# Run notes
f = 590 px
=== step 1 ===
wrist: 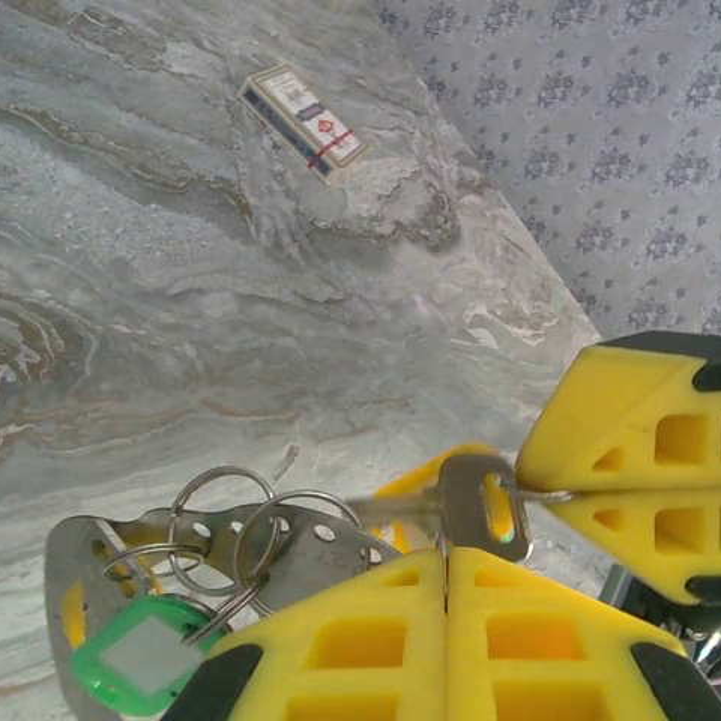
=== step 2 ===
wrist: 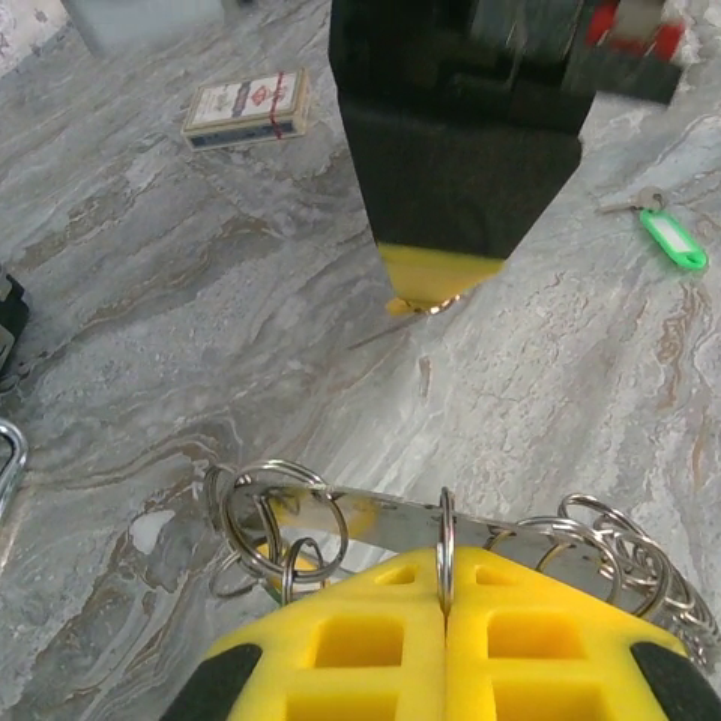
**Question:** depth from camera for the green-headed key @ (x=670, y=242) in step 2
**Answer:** Somewhere near 31.0 centimetres.

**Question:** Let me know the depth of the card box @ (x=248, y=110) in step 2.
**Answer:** About 42.5 centimetres from the camera.

